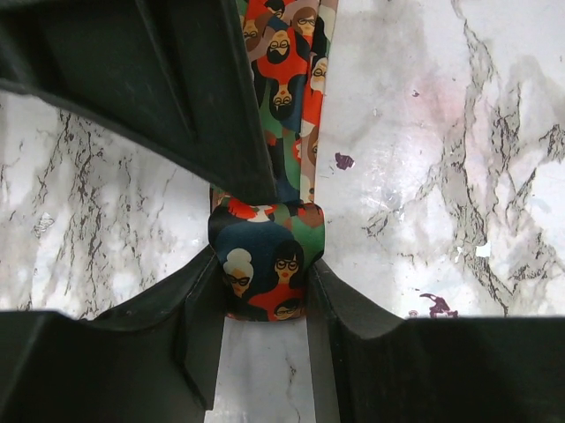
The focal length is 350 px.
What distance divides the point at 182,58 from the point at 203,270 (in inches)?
2.47

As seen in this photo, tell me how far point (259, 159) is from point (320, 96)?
56mm

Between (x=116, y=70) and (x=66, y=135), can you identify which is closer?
(x=116, y=70)

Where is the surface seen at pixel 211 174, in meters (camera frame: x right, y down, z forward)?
(-0.026, -0.015, 0.121)

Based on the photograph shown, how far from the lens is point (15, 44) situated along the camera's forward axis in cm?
8.7

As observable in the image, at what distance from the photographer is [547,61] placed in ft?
0.564

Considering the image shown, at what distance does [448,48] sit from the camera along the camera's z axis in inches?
6.77

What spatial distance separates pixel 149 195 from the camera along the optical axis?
0.523ft

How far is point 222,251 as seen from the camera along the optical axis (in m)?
0.122

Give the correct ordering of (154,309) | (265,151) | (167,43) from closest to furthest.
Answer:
1. (154,309)
2. (167,43)
3. (265,151)

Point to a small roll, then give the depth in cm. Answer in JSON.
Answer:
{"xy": [265, 264], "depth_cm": 12.4}

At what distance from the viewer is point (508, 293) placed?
0.513 feet

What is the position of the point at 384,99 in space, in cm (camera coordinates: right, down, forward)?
(4.8, -5.7, 16.8)

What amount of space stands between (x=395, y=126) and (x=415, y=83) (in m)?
0.025

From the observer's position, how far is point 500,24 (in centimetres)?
17.4

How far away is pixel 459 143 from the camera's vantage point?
165 mm

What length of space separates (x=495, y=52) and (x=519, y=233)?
91 mm

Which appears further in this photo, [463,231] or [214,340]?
[463,231]

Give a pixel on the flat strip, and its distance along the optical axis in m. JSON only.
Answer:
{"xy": [291, 88], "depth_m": 0.145}
